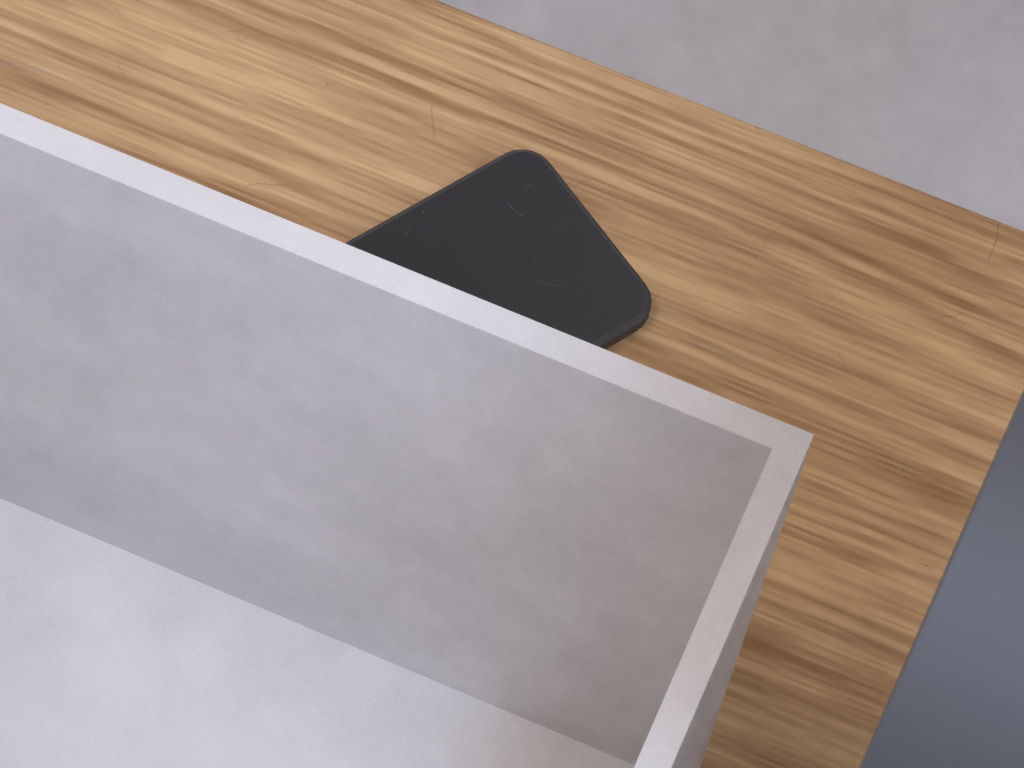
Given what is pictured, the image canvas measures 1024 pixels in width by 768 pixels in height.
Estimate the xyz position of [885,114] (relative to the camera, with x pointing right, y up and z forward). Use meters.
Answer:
(0.234, 0.169, 2.284)

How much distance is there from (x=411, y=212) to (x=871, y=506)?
0.557ft

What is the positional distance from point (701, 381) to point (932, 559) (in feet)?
0.296

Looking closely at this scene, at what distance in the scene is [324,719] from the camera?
106.5cm

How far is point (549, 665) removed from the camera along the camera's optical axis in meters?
1.031

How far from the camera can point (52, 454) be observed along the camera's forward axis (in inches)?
41.21

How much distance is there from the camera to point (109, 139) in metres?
1.153

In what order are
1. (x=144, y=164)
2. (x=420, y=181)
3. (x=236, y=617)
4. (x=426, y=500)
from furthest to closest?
(x=420, y=181), (x=236, y=617), (x=426, y=500), (x=144, y=164)

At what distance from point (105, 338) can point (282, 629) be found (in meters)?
0.143

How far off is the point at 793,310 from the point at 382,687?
0.604 feet

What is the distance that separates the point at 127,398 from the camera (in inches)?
39.17

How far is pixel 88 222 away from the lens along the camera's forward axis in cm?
91.7

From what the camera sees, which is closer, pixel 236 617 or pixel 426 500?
pixel 426 500

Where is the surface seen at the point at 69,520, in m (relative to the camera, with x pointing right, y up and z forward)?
(-0.131, -0.040, 1.082)

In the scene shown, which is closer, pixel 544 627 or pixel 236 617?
pixel 544 627

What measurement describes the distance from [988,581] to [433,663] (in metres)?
0.556

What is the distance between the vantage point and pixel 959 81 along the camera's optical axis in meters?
2.299

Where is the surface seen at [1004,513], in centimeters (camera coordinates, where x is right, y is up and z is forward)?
(7.0, -1.8, 51.9)

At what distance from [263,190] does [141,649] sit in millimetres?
162

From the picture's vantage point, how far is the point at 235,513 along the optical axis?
1.030m

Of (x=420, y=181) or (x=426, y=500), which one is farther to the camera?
(x=420, y=181)

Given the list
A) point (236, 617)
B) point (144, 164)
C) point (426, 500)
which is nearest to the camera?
point (144, 164)

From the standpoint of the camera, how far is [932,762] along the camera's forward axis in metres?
0.523
